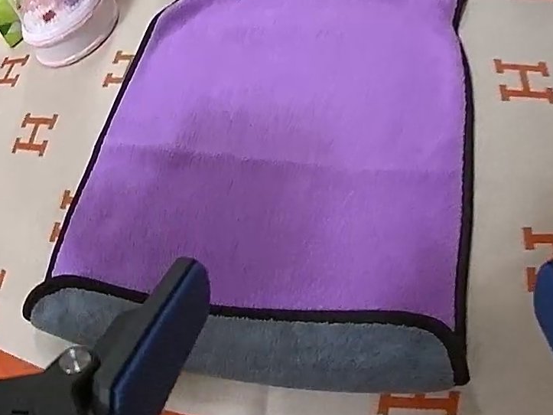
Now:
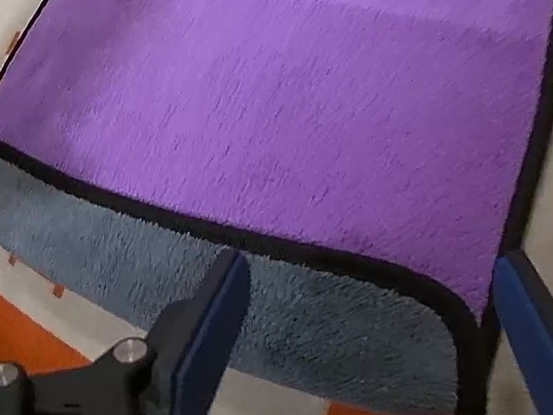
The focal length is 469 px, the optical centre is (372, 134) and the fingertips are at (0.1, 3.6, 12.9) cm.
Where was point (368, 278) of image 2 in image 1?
[387, 321]
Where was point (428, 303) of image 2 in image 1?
[424, 327]
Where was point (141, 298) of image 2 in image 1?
[254, 363]
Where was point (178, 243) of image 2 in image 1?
[267, 326]
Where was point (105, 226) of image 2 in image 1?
[214, 326]
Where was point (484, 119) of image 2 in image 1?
[431, 224]
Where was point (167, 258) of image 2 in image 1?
[263, 336]
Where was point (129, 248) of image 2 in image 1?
[234, 336]
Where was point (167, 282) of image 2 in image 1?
[268, 350]
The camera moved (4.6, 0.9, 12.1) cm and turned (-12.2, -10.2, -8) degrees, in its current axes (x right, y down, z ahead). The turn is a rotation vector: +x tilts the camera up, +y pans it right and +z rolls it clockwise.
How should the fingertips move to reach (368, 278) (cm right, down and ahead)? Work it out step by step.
Match in image 1: (387, 321)
Lens distortion: small
Corrected for the turn = (387, 321) rotated by (12.2, 10.2, 8) degrees = (450, 221)
Shift in x = 450 − 368 = 82 px
Pixels from centre = 450 − 372 = 78 px
Depth = (focal length × move right − pixels from centre × move ahead) / shift = (469 × 4.6 − 78 × 12.1) / 82 = (2157.4 − 943.8) / 82 = 1213.6 / 82 = 14.8 cm
Right of the camera = (x − centre x) × depth / focal length = (368 − 372) × 14.8 / 469 = -0.1 cm
Down from the camera = (y − centre y) × depth / focal length = (278 − 134) × 14.8 / 469 = 4.5 cm
Offset = (right, down, depth) − fingertips = (-0.1, 4.5, 14.8) − (0.1, 3.6, 12.9) = (-0.2, 0.9, 1.9) cm
Between the fingers? no
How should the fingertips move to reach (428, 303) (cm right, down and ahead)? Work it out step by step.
Match in image 1: (424, 327)
Lens distortion: too large to triangulate
Depth ≈ 13.8 cm
Right of the camera ≈ 1.7 cm
Down from the camera ≈ 5.2 cm
Offset = (right, down, depth) − fingertips = (1.7, 5.2, 13.8) − (0.1, 3.6, 12.9) = (1.6, 1.6, 0.9) cm
Between the fingers? maybe
